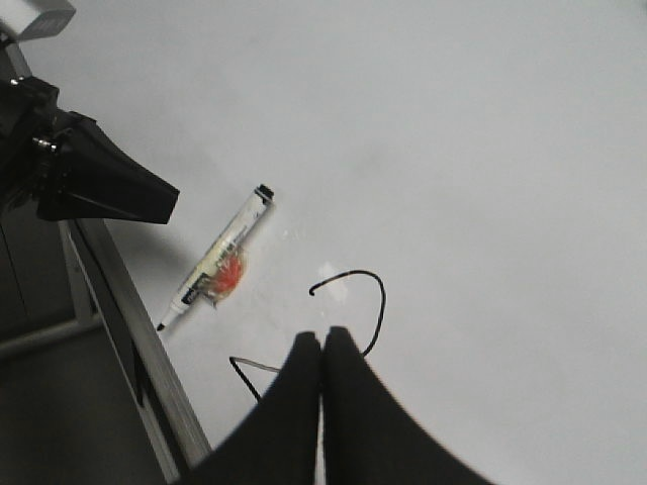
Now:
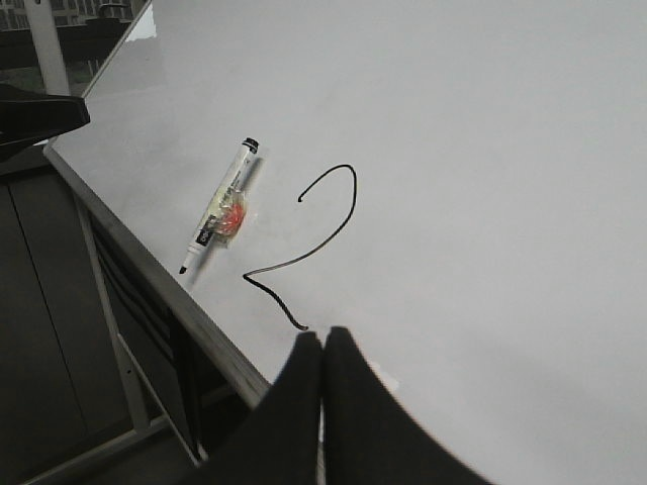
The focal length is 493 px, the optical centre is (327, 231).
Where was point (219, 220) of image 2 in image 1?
[212, 280]
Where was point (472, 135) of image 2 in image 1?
[538, 320]
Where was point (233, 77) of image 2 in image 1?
[252, 58]
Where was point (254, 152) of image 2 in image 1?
[267, 204]
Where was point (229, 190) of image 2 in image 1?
[230, 247]
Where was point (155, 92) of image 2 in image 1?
[148, 25]
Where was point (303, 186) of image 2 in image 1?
[318, 277]
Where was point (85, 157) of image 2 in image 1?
[50, 75]
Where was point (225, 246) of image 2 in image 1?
[214, 305]
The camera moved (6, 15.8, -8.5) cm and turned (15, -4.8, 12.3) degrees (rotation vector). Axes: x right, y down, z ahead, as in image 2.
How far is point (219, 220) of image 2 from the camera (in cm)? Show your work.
In image 1: (212, 280)
Lens distortion: small
Without the rotation = (212, 280) rotated by (-15, 4.8, -12.3) degrees = (276, 435)
Parallax in y = 435 - 220 = 215 px
Pixels from centre = 435 - 231 = 204 px
Depth = (focal length · move down - pixels from centre · move ahead) / parallax = (493 · 15.8 - 204 · (-8.5)) / 215 = (7789.4 - (-1734)) / 215 = 9523.4 / 215 = 44.3 cm
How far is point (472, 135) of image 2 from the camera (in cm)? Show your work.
In image 1: (538, 320)
Lens distortion: small
Without the rotation = (538, 320) rotated by (-15, 4.8, -12.3) degrees = (638, 410)
Parallax in y = 410 - 135 = 275 px
Pixels from centre = 410 - 231 = 179 px
Depth = (focal length · move down - pixels from centre · move ahead) / parallax = (493 · 15.8 - 179 · (-8.5)) / 275 = (7789.4 - (-1521.5)) / 275 = 9310.9 / 275 = 33.9 cm
